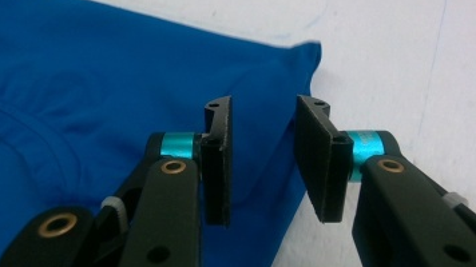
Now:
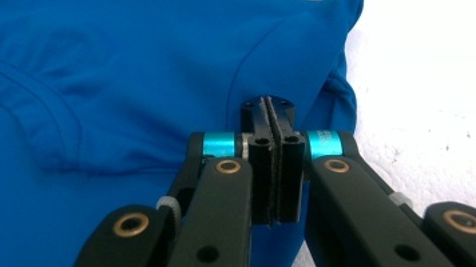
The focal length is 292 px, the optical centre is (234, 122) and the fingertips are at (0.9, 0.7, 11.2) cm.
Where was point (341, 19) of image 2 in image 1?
[302, 67]
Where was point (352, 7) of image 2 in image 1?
[311, 57]
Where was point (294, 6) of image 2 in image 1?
[266, 54]
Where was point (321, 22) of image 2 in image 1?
[286, 68]
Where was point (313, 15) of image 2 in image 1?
[280, 62]
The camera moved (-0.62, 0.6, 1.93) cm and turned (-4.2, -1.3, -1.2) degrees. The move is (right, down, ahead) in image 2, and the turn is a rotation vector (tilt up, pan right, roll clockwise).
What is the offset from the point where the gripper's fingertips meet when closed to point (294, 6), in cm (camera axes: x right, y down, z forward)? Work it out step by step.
In image 1: (266, 54)
Lens distortion: small, but the shift is too small to rely on once the turn is undone
Depth by eye: about 15.4 cm
Right of the camera = (x - centre x) * depth / focal length = (294 - 234) * 15.4 / 292 = 3.2 cm
Down from the camera = (y - centre y) * depth / focal length = (6 - 122) * 15.4 / 292 = -6.1 cm
Offset = (right, down, depth) - fingertips = (3.2, -6.1, 15.4) - (0.9, 0.7, 11.2) = (2.3, -6.8, 4.2) cm
If I closed now, would that point be between the fingertips? no
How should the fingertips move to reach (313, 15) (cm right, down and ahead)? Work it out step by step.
In image 1: (280, 62)
Lens distortion: small
Corrected for the turn = (280, 62) rotated by (4.2, 1.3, 1.2) degrees = (289, 40)
Parallax in y = 40 - 15 = 25 px
Pixels from centre = 40 - 122 = -82 px
Depth = (focal length * move down - pixels from centre * move ahead) / parallax = (292 * 0.6 - (-82) * 1.93) / 25 = (175.2 - (-158.26)) / 25 = 333.46 / 25 = 13.3 cm
Right of the camera = (x - centre x) * depth / focal length = (313 - 234) * 13.3 / 292 = 3.6 cm
Down from the camera = (y - centre y) * depth / focal length = (15 - 122) * 13.3 / 292 = -4.9 cm
Offset = (right, down, depth) - fingertips = (3.6, -4.9, 13.3) - (0.9, 0.7, 11.2) = (2.7, -5.6, 2.1) cm
If I closed now, would that point be between the fingertips? no
